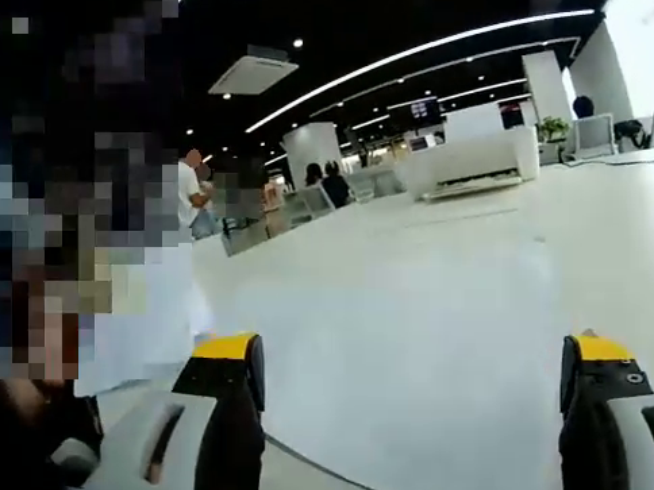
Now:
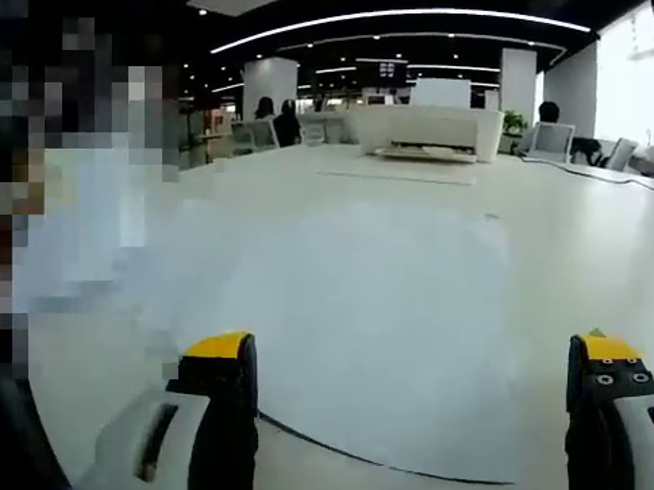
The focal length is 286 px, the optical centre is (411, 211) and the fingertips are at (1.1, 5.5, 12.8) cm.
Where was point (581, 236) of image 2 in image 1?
[633, 230]
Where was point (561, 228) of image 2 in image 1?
[609, 230]
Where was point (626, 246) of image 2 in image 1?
out of view
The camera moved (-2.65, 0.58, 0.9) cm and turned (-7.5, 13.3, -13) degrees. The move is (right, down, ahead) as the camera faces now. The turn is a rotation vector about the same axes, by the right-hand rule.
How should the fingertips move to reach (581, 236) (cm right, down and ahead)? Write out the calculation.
Match in image 1: (633, 230)
Lens distortion: too large to triangulate
Estimated depth ≈ 27.2 cm
Right of the camera ≈ 18.7 cm
Down from the camera ≈ 2.8 cm
Offset = (right, down, depth) - fingertips = (18.7, 2.8, 27.2) - (1.1, 5.5, 12.8) = (17.6, -2.7, 14.4) cm
Between the fingers? no
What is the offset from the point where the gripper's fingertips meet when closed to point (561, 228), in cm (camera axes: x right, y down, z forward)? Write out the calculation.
Match in image 1: (609, 230)
Lens distortion: too large to triangulate
Estimated depth ≈ 29.5 cm
Right of the camera ≈ 17.2 cm
Down from the camera ≈ 2.0 cm
Offset = (right, down, depth) - fingertips = (17.2, 2.0, 29.5) - (1.1, 5.5, 12.8) = (16.1, -3.5, 16.7) cm
Between the fingers? no
